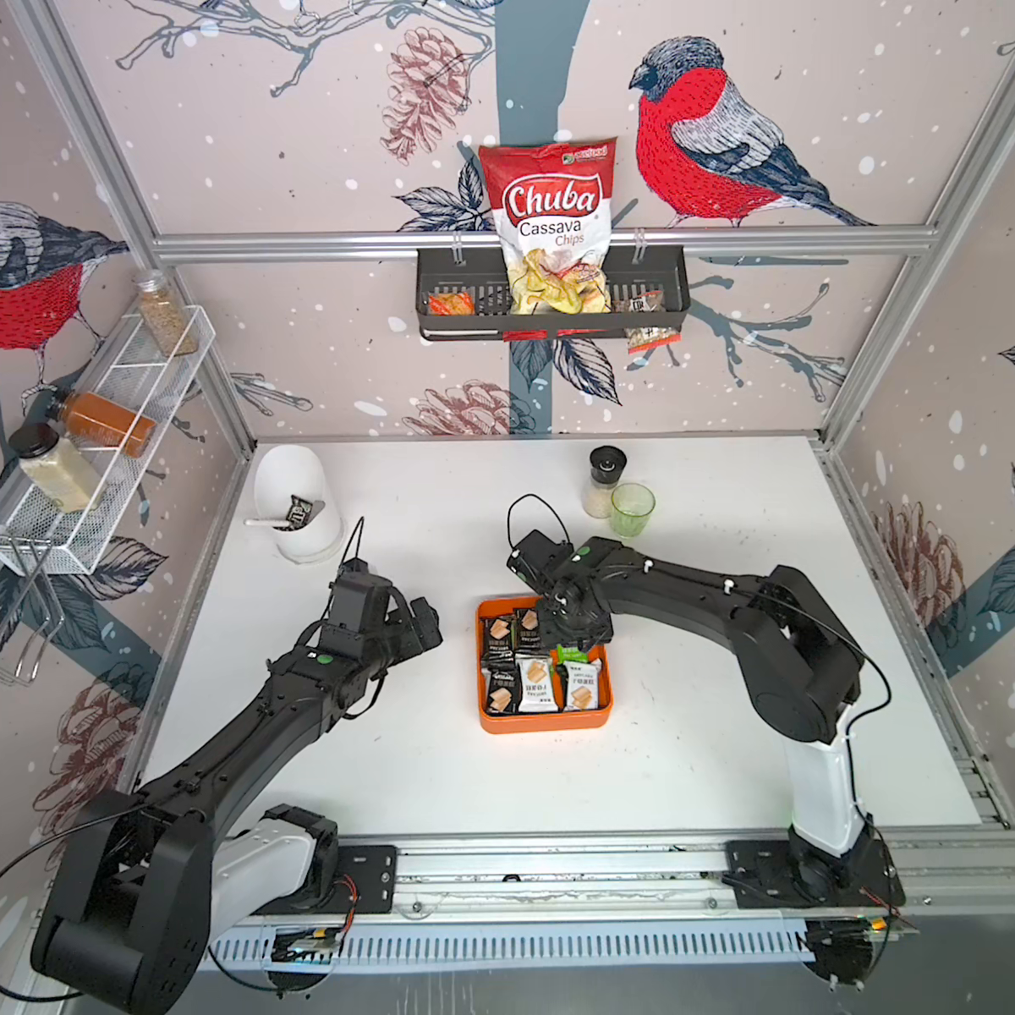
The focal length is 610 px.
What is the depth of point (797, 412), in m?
1.234
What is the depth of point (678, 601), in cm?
58.5
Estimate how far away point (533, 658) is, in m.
0.907
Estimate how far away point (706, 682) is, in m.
0.906
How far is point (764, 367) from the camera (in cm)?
117.9
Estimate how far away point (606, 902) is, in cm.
73.7
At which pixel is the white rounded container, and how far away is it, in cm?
(292, 493), 105.9 cm
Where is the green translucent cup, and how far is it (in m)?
(632, 505), 1.073 m
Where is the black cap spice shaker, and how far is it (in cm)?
(608, 464), 103.1 cm
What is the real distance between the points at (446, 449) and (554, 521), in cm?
47.0
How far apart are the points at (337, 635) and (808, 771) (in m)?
0.490
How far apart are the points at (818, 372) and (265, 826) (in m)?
1.172
